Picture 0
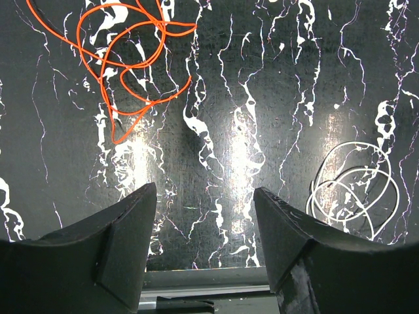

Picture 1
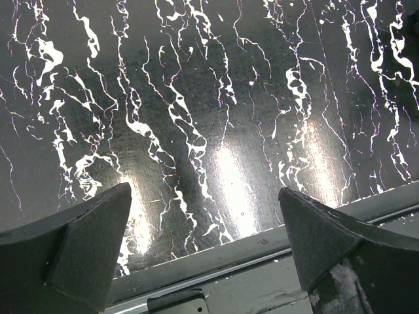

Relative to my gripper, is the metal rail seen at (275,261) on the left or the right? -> Right, judging by the image.
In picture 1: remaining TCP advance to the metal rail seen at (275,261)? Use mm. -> Estimated 35 millimeters.
